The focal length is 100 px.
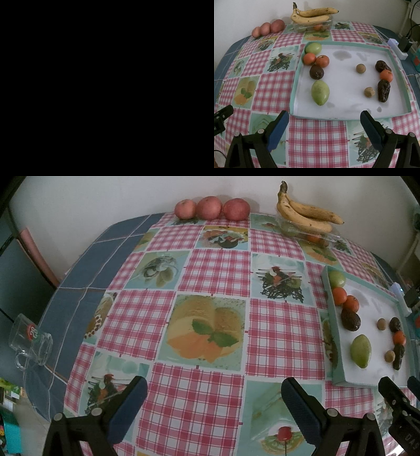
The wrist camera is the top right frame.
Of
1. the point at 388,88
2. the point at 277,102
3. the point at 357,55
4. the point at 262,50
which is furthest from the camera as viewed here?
the point at 262,50

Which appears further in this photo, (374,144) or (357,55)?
(357,55)

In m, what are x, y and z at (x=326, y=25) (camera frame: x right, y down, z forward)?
(0.035, -0.252, 0.354)

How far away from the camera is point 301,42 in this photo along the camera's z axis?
33.7 cm

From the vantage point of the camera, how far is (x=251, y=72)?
0.962 feet

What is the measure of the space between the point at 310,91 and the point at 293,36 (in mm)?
285

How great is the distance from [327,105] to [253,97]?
0.214 m

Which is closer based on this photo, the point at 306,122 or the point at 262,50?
the point at 306,122

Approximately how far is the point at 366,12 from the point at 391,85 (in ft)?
1.513

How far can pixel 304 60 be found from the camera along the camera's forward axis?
0.835ft

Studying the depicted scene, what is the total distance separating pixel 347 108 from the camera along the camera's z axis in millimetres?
198

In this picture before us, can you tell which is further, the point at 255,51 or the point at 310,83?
the point at 255,51

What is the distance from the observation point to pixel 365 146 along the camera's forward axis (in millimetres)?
149

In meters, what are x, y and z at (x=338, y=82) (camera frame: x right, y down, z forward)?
(0.055, -0.003, 0.233)

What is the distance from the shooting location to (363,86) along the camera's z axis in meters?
0.222

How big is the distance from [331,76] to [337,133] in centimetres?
13.8

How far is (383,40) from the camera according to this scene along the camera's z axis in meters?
0.340

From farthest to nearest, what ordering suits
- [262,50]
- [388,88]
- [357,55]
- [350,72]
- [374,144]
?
1. [262,50]
2. [357,55]
3. [350,72]
4. [388,88]
5. [374,144]

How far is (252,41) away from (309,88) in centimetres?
50.9

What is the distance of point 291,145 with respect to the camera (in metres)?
0.165

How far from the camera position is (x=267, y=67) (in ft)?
0.963

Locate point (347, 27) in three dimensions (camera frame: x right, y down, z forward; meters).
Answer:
(0.152, -0.287, 0.402)

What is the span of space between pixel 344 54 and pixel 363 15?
0.374 m
